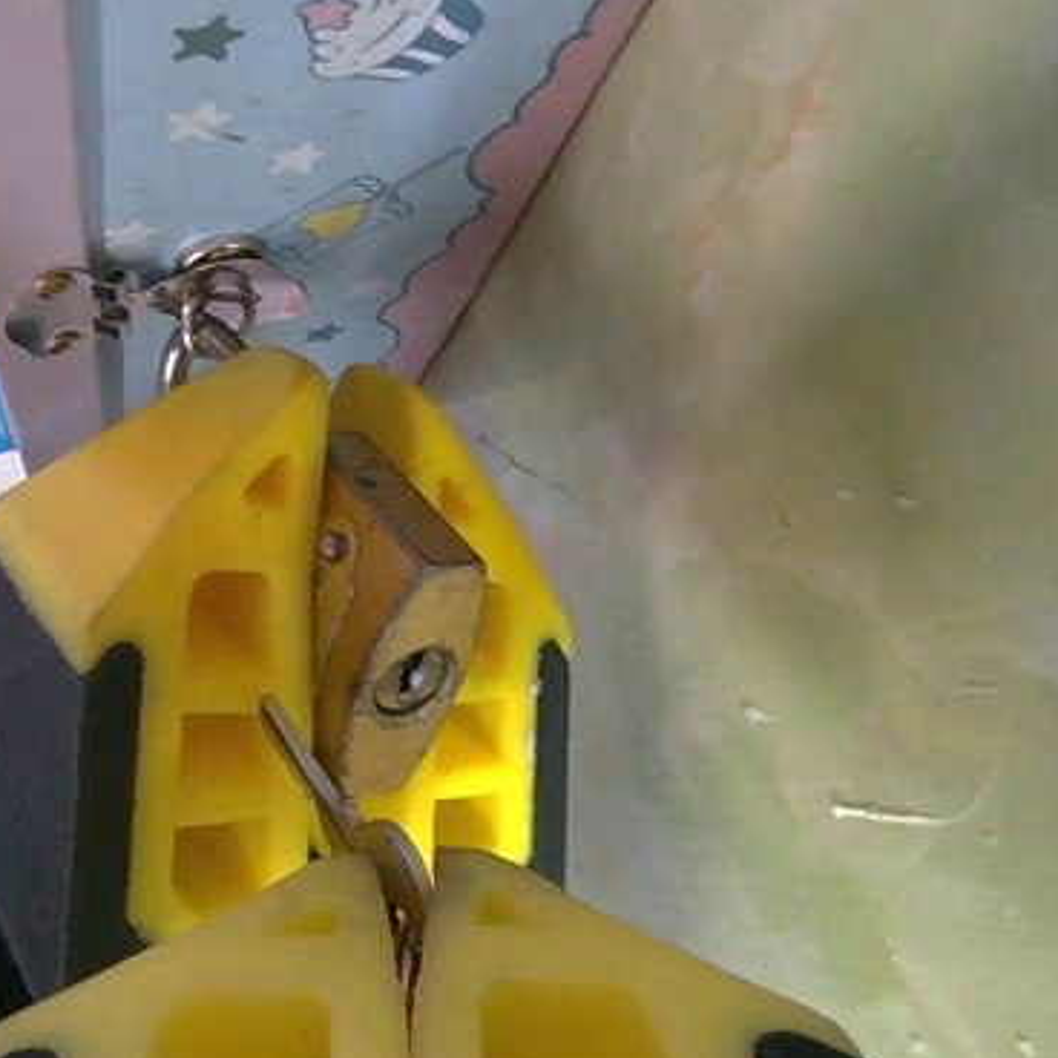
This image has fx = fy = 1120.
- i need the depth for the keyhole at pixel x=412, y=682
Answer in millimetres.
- About 110 millimetres.
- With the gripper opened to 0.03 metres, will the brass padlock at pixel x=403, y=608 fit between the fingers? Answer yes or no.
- Yes.
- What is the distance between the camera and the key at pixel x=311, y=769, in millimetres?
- About 109 millimetres.
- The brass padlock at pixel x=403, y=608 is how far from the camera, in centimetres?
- About 10.3 centimetres.
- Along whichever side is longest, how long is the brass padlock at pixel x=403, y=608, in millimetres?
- About 33 millimetres.
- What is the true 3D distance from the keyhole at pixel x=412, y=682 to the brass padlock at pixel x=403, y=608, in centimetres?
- About 1.1 centimetres.
